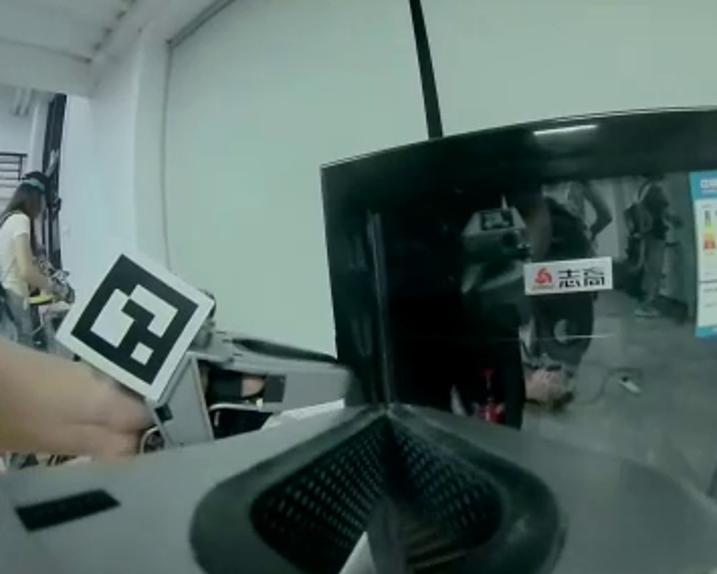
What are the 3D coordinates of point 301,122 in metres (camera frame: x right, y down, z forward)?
(-0.251, -0.684, 1.169)

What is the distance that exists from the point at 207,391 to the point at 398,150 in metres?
0.206

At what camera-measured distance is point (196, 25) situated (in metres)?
1.427

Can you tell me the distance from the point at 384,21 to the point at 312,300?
1.173 m

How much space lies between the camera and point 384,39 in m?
0.936

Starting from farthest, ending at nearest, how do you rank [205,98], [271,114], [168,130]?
[168,130], [205,98], [271,114]

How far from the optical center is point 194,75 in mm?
1476

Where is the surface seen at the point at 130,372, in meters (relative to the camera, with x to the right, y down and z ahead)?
(-0.124, 0.049, 0.148)

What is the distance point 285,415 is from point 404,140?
100.4cm

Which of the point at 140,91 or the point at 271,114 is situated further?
the point at 140,91

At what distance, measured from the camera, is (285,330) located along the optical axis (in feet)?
4.610

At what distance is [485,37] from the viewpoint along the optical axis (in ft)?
2.560

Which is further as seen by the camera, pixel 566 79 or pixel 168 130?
pixel 168 130

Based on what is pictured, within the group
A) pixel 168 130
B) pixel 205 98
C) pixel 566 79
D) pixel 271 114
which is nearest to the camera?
pixel 566 79

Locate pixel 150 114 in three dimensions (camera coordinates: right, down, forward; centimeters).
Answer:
(-135.8, -105.1, 158.8)

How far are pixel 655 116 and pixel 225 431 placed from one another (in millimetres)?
342

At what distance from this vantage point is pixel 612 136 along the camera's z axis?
135mm

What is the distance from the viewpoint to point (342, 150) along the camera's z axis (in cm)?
110.5

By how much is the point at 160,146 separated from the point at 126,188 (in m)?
0.342

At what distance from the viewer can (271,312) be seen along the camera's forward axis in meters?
1.426

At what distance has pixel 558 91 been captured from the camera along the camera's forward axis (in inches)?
28.06

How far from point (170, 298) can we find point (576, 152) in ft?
0.842

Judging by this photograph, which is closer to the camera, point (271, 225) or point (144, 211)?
point (271, 225)
